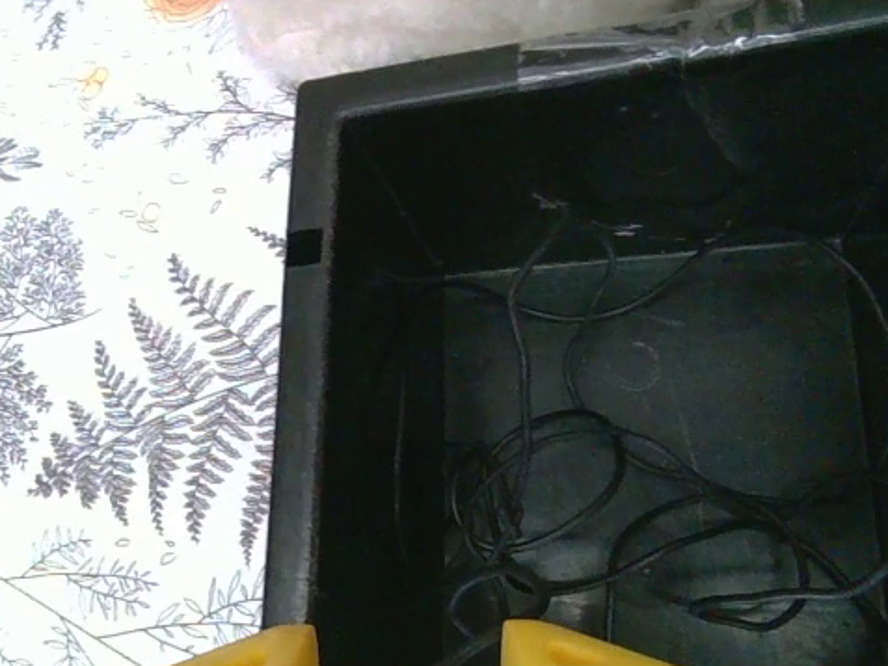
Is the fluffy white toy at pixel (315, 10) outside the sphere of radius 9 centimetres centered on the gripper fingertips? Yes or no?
yes
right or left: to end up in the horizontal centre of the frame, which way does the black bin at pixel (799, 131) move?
left
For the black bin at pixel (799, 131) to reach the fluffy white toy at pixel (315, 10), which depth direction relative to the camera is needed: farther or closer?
farther
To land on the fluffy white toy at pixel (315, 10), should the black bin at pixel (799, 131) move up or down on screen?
up
